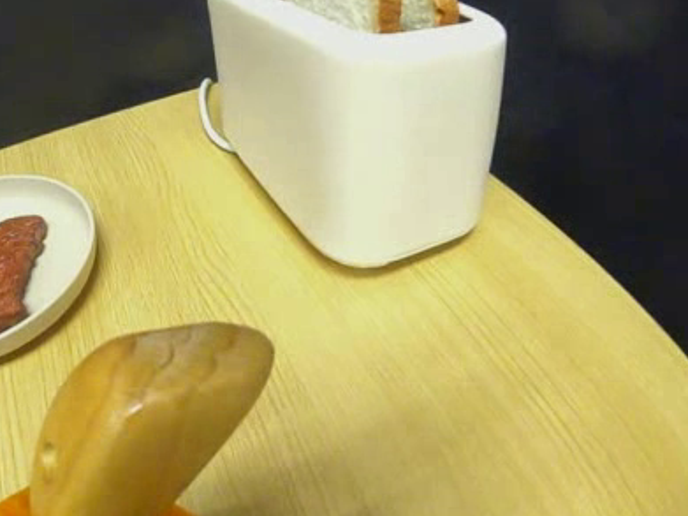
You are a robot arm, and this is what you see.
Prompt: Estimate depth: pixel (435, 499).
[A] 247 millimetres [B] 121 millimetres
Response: [A]

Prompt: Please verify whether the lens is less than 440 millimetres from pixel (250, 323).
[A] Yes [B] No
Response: [A]

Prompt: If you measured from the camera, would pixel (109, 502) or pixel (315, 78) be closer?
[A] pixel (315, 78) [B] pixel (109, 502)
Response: [B]

